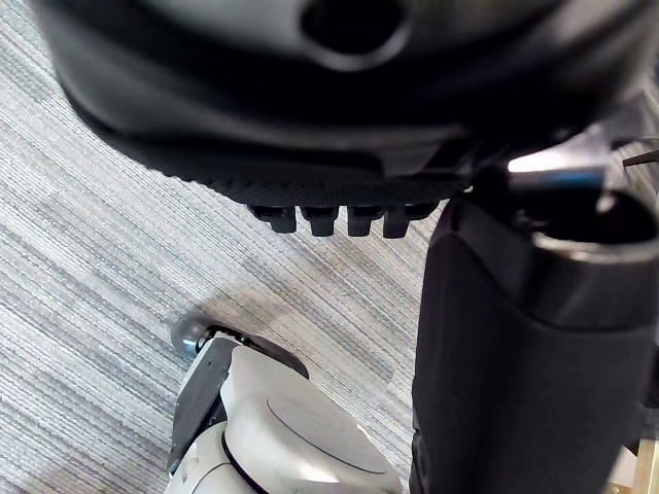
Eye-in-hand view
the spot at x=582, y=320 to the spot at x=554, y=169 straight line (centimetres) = 2.6
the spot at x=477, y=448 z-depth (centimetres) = 6.5
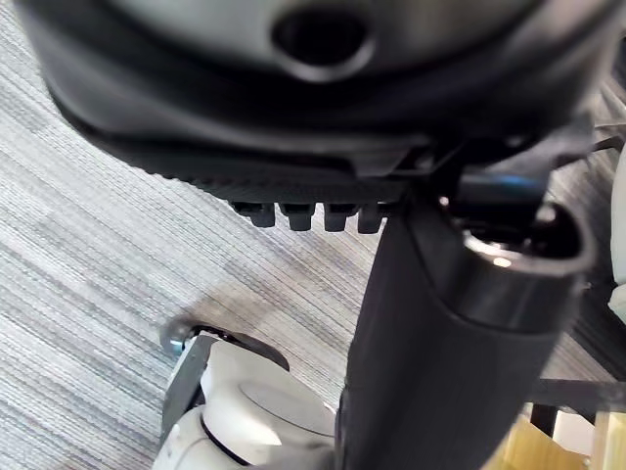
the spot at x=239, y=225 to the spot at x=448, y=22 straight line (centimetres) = 46.3
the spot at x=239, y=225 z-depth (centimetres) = 47.1
